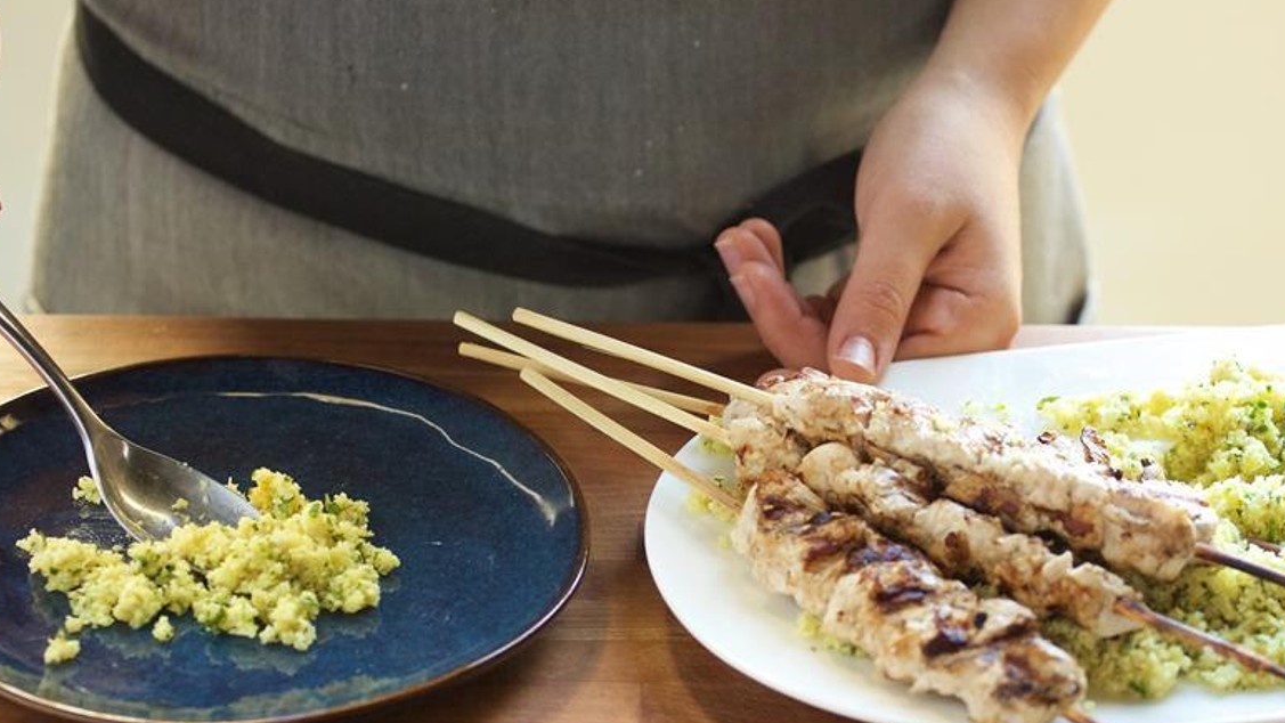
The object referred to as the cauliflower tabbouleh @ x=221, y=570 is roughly 10.3 cm long.
